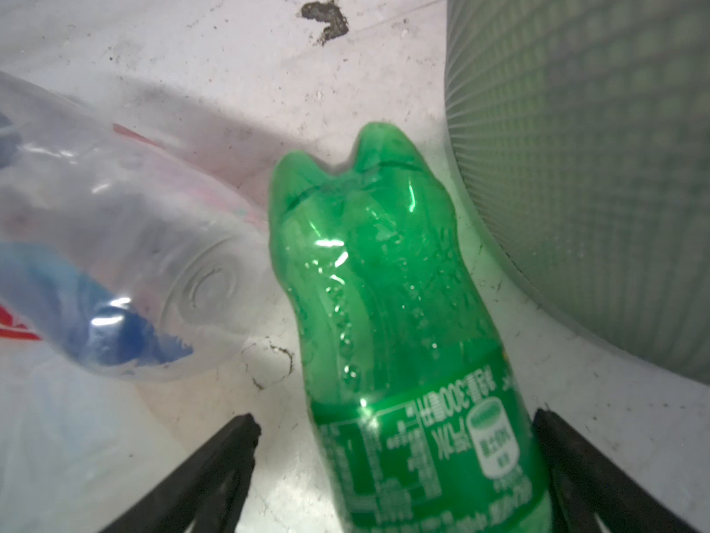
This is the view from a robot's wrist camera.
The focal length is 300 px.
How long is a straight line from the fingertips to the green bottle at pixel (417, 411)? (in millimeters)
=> about 35mm
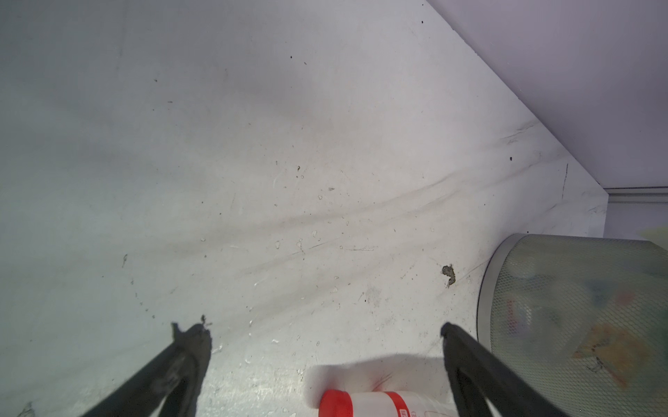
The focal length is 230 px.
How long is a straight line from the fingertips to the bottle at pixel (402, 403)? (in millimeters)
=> about 184mm
